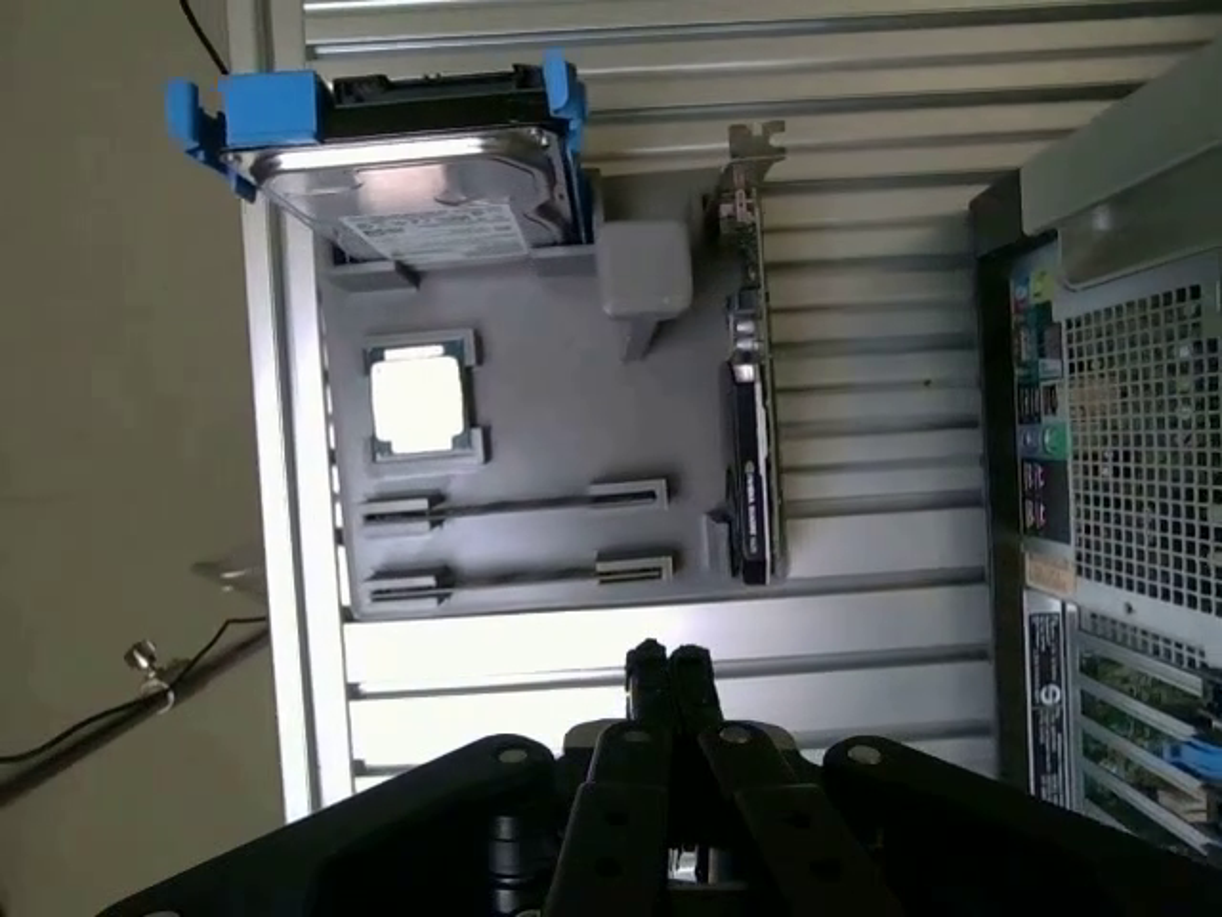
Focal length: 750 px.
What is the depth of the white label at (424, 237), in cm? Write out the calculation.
True span ≈ 6.1 cm
Edges: (367, 243), (519, 228)
Span in pixels = √((519 - 367)² + (243 - 228)²) = 153 px
Depth = focal length · true span / span in pixels = 750 · 6.1 / 153 = 29.9 cm
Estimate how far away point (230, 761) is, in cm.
124.2
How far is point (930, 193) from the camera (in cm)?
36.8
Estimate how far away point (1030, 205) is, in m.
0.310
